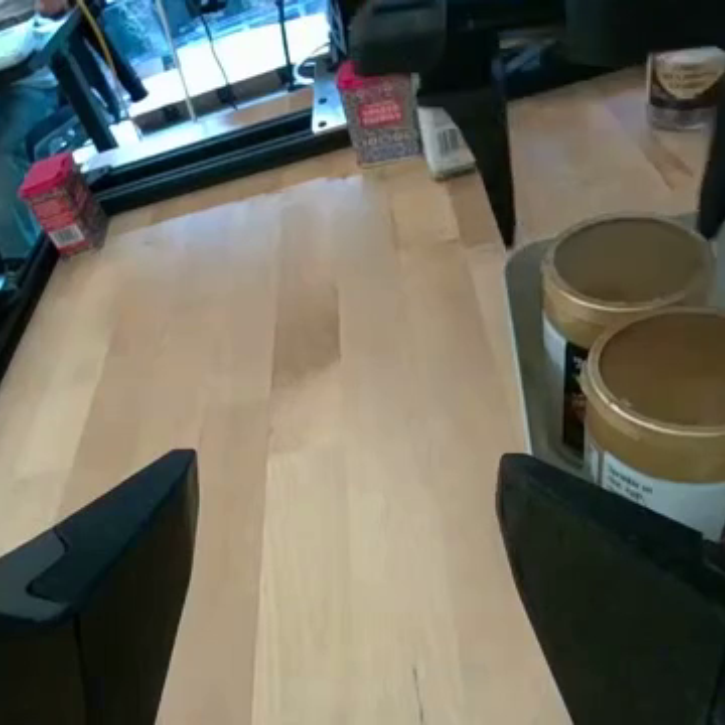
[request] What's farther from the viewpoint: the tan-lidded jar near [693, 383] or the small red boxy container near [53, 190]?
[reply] small red boxy container
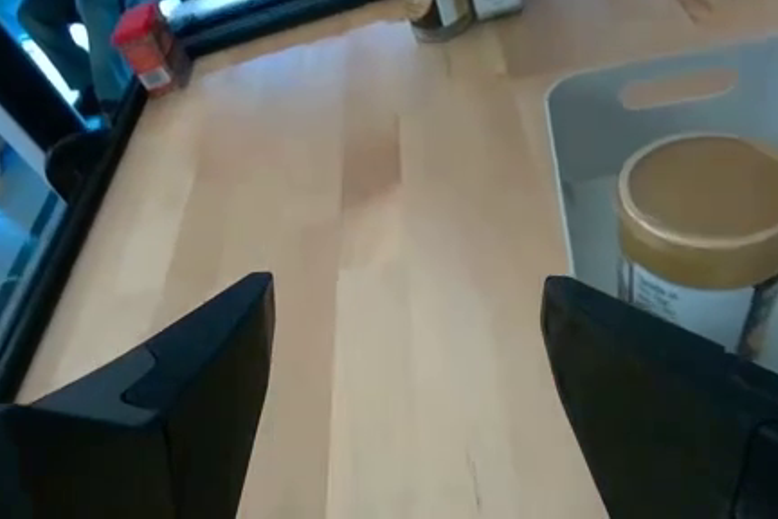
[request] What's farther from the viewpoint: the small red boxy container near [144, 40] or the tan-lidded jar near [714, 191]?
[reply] small red boxy container
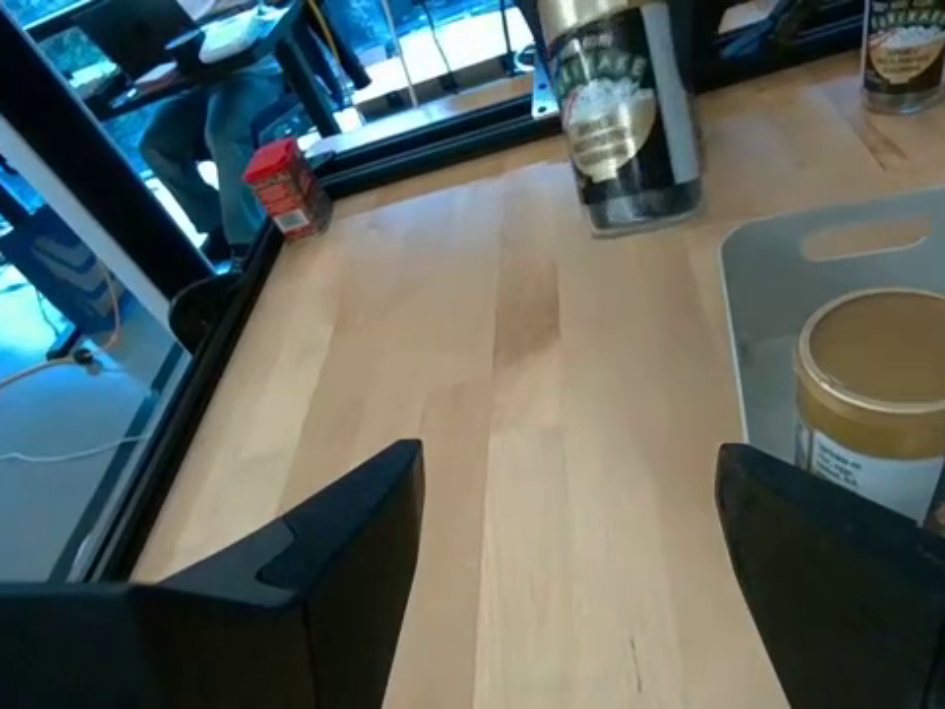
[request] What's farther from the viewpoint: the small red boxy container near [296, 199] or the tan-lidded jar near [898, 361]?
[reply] small red boxy container
